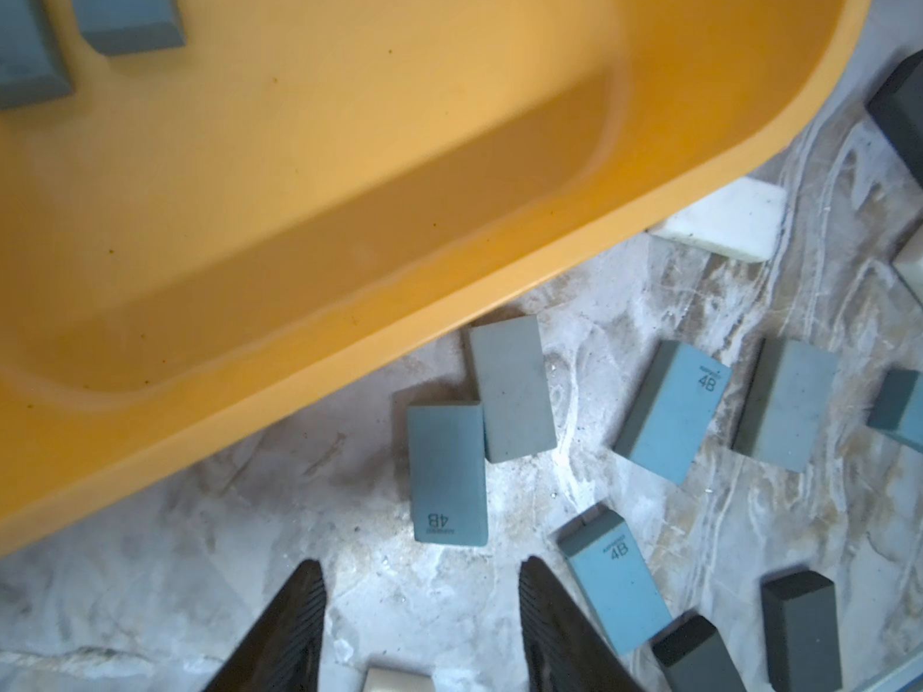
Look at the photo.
**which object is farther from the fingertips, the blue-grey eraser @ (x=686, y=380) or the blue eraser @ (x=600, y=549)? pick one please.
A. the blue-grey eraser B. the blue eraser**
A

**In the frame, are the jaws right or left of the grey-blue eraser @ (x=506, y=346)?
A. left B. right**
A

**Avoiding the grey-blue eraser @ (x=506, y=346): gripper up or down in frame?
A. up B. down**
B

**Moving the gripper 3 inches ahead, are its fingertips carried past the grey-blue eraser @ (x=506, y=346)?
A. Yes B. No**
A

